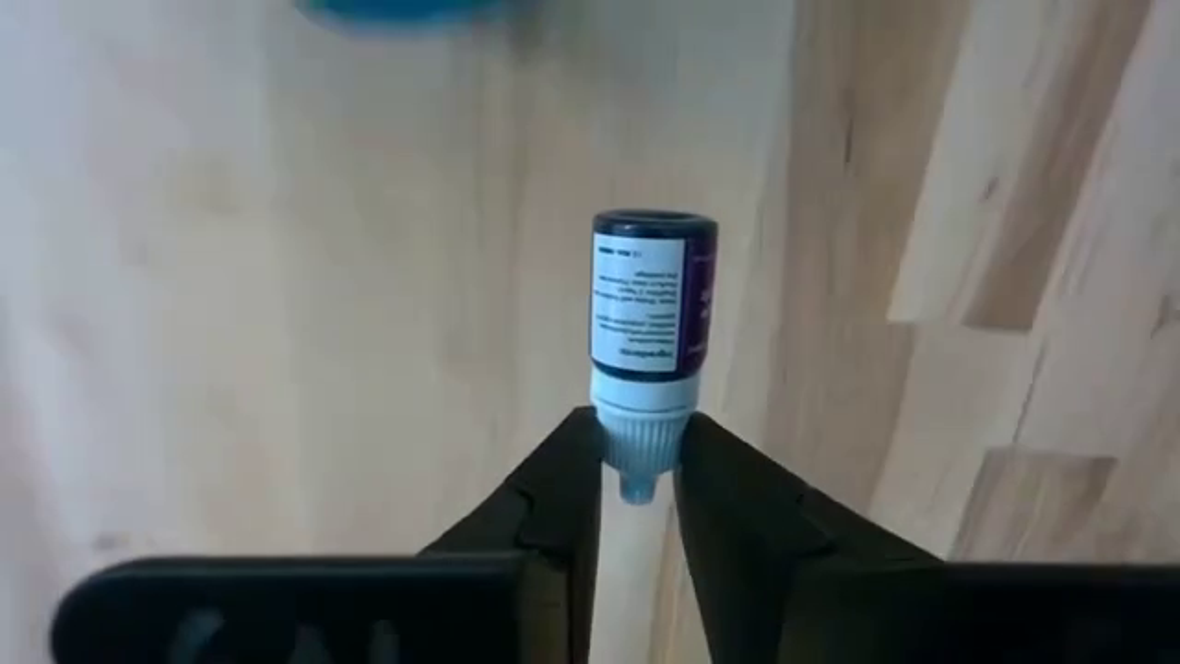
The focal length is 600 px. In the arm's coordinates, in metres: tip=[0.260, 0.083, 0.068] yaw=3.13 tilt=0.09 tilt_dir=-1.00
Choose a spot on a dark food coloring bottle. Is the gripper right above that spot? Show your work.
Dark food coloring bottle: at (649, 316)
Going straight down, the gripper lands at: (649, 441)
Gap right in the image ≈ -0.001 m
Gap up in the image ≈ 0.029 m
Image right, in the arm's axes = (cos(yaw), sin(yaw)) = (cos(3.13), sin(3.13)) = (-1.000, 0.012)
Image up, in the arm's axes = (-sin(yaw), cos(yaw)) = (-0.012, -1.000)
Move = gap right × image right + gap up × image up = -0.001 × (-1.000, 0.012) + 0.029 × (-0.012, -1.000) = (0.001, -0.029) m
Target = tip + move = (0.260, 0.083) + (0.001, -0.029) = (0.261, 0.054) m
Distance to move = √(0.001² + (-0.029)²) = 0.029 m
Lined up (within 0.02 m)? 0.029 ≥ 0.02, so no
